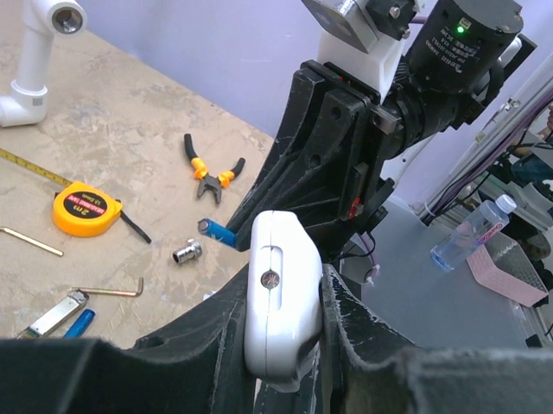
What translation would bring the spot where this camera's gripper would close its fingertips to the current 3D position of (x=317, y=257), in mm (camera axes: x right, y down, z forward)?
(6, -10, -37)

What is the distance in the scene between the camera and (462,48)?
22.6 centimetres

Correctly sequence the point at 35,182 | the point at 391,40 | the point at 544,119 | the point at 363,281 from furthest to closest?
the point at 544,119, the point at 363,281, the point at 35,182, the point at 391,40

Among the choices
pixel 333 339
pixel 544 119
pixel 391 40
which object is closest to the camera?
pixel 333 339

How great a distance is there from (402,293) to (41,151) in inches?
21.28

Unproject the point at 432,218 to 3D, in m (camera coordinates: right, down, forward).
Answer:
(0.358, 0.027, 0.819)

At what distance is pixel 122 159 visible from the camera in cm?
50.9

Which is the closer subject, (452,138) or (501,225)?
(501,225)

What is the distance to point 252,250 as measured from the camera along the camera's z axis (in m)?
0.11

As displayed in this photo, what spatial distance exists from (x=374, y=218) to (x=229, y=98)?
1.467 feet

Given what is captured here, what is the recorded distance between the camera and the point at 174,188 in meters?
0.52

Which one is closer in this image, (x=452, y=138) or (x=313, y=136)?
(x=313, y=136)

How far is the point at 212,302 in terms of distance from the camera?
0.10 meters

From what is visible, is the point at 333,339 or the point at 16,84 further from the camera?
the point at 16,84

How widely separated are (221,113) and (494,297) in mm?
674

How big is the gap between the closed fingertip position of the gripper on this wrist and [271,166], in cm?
11.4

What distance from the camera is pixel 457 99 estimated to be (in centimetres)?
28.8

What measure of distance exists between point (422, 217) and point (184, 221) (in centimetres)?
56.5

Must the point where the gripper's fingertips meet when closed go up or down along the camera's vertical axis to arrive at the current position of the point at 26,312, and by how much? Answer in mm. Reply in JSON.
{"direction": "down", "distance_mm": 63}

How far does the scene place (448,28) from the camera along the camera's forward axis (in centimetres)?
22.5

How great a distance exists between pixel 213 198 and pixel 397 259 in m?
0.35

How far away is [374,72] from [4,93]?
0.49 m

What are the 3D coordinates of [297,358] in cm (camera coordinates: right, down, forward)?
(0.6, 4.0, 9.7)

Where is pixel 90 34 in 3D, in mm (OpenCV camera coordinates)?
(-334, -313, 702)

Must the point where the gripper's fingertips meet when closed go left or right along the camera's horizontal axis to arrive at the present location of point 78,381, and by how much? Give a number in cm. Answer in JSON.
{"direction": "left", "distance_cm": 2.4}

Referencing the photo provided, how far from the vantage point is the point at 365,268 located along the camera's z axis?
0.58 meters

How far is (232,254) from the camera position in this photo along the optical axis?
1.582ft
